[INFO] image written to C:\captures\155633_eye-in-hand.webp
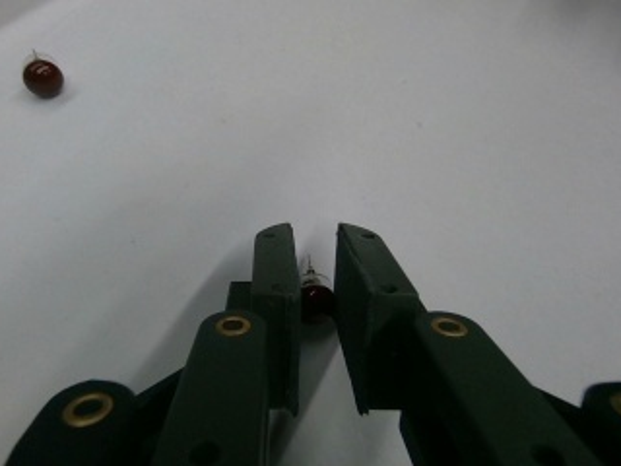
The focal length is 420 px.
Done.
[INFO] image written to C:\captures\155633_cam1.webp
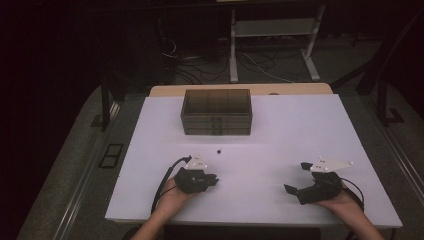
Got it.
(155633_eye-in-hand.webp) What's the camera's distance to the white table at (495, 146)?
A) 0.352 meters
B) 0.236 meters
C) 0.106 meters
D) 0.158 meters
D
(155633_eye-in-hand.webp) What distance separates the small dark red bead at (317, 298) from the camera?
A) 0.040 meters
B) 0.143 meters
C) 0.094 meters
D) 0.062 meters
C
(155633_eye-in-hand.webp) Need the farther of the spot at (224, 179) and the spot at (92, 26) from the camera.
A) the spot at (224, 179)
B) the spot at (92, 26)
B
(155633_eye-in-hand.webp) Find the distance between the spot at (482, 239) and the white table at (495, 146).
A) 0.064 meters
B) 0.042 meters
B
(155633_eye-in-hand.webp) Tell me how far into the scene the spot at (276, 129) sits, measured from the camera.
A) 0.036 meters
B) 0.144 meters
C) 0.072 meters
B
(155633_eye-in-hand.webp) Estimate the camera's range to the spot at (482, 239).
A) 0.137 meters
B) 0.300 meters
A
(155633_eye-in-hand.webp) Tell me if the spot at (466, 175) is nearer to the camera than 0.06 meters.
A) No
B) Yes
A
